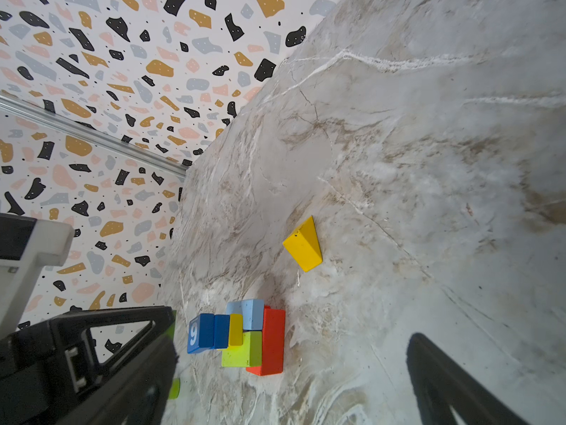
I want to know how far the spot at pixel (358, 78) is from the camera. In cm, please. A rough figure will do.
29 centimetres.

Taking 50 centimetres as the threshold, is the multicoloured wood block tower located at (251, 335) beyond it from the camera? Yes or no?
No.

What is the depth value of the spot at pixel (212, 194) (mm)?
591 millimetres.

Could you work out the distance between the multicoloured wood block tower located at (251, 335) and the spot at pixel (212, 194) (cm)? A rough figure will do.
40 centimetres.

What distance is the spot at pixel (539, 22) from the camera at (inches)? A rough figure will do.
6 inches.

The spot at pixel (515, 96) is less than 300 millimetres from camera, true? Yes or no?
Yes.

